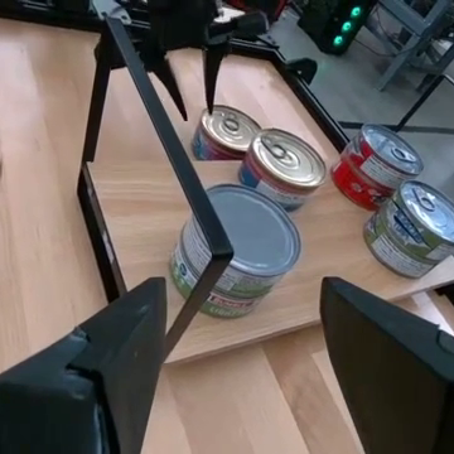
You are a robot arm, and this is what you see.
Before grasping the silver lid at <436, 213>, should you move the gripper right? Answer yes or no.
yes
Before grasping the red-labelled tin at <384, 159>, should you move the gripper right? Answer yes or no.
yes
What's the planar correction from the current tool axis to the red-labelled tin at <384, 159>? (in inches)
7.0 in right, 1.4 in down
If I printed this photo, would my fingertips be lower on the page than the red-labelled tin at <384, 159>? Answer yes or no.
yes
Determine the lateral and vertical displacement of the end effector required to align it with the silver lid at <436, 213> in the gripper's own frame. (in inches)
8.6 in right, 3.2 in down
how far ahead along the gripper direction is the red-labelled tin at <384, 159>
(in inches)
approx. 13.7 in
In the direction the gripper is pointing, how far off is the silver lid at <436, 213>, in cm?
approx. 29.8 cm
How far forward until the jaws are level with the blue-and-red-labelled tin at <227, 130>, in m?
approx. 0.405 m
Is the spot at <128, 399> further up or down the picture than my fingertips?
down
